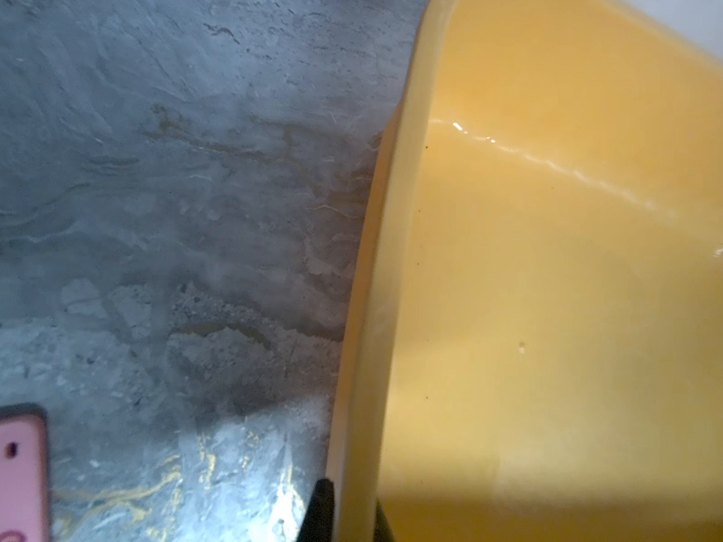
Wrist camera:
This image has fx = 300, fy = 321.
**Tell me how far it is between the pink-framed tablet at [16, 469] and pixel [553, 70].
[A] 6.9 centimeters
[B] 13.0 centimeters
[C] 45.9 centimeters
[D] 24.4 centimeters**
D

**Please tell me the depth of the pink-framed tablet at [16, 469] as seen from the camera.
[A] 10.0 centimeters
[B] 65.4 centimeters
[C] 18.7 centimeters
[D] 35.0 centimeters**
A

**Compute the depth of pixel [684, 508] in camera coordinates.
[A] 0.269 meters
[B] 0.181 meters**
B

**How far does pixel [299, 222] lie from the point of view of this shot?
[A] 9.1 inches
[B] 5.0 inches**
B

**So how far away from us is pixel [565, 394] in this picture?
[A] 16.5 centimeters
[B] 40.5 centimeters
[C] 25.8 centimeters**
A

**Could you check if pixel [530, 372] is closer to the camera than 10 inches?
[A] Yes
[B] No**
A

